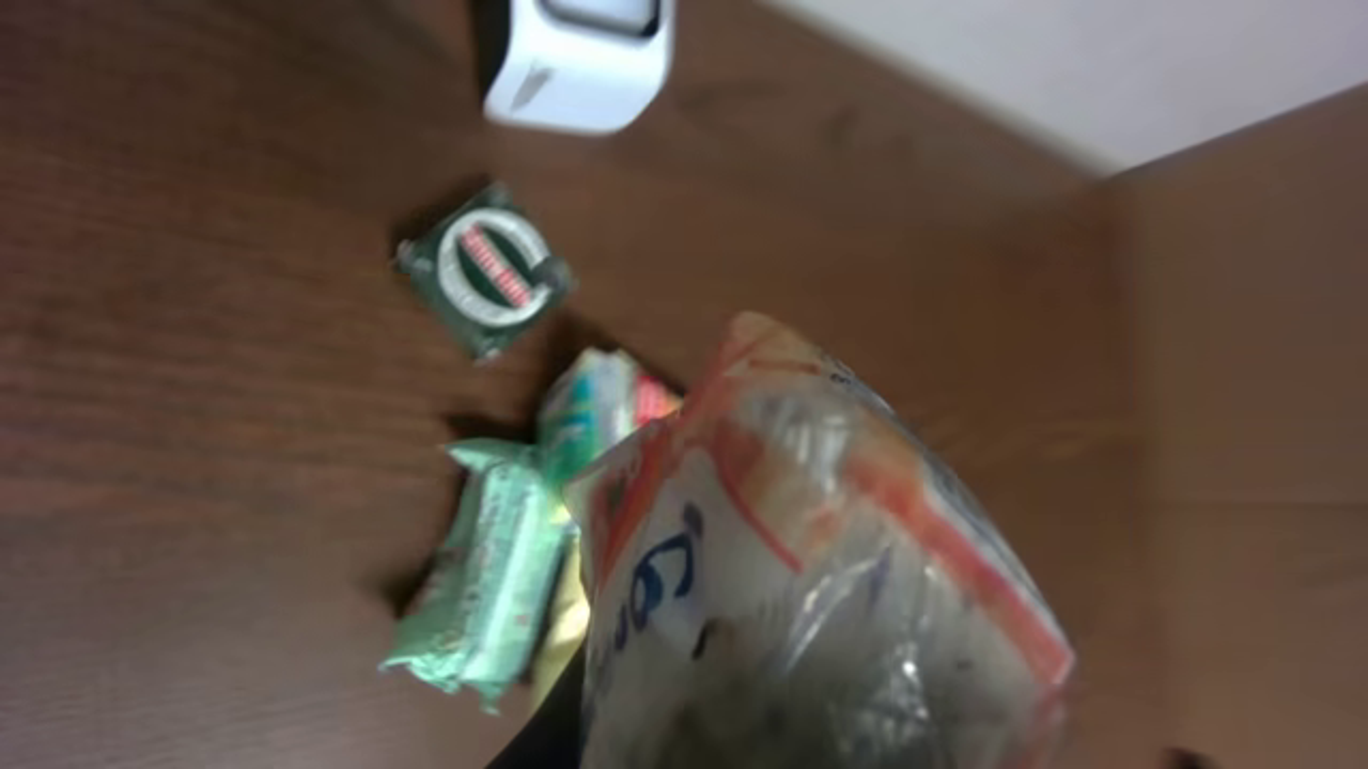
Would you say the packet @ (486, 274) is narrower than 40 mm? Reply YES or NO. NO
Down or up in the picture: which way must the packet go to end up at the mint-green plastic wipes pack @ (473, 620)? Down
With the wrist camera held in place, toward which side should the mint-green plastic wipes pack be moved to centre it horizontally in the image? Right
